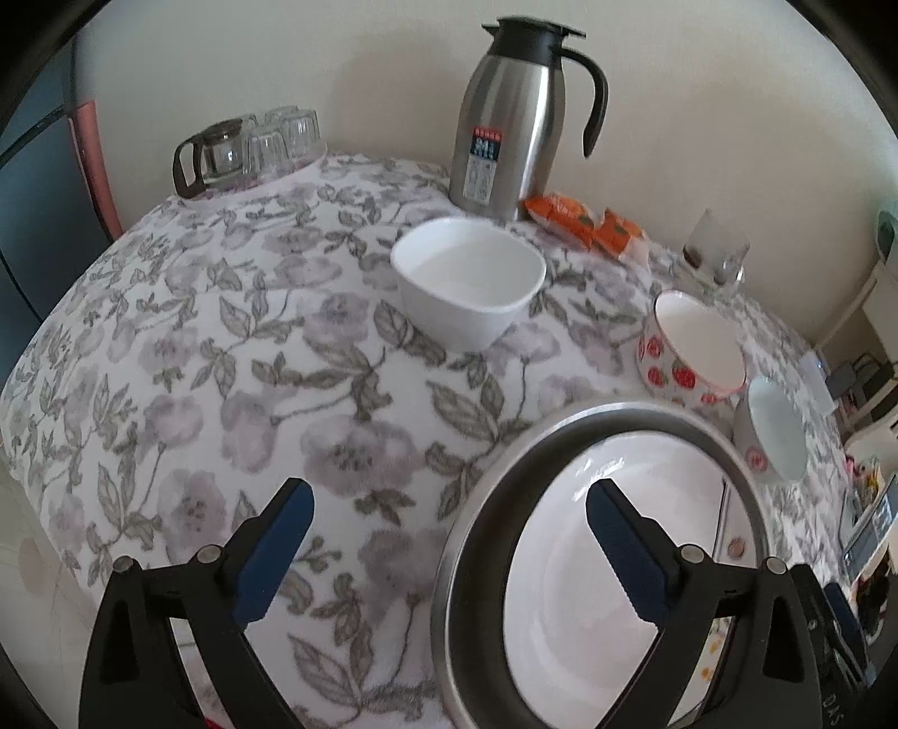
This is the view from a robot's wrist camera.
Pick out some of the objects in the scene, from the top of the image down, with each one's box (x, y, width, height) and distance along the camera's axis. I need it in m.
- clear drinking glass: [264, 105, 36, 20]; 0.392 m
- clear drinking glass: [278, 109, 42, 51]; 0.388 m
- glass teapot: [172, 117, 83, 82]; 0.348 m
- clear drinking glass: [245, 126, 47, 48]; 0.368 m
- orange snack packet: [525, 193, 123, 75]; 0.360 m
- clear drinking glass: [677, 209, 73, 87]; 0.315 m
- white bowl: [391, 218, 155, 134]; 0.305 m
- strawberry print bowl: [636, 290, 110, 118]; 0.237 m
- round metal tray: [431, 398, 338, 331]; 0.141 m

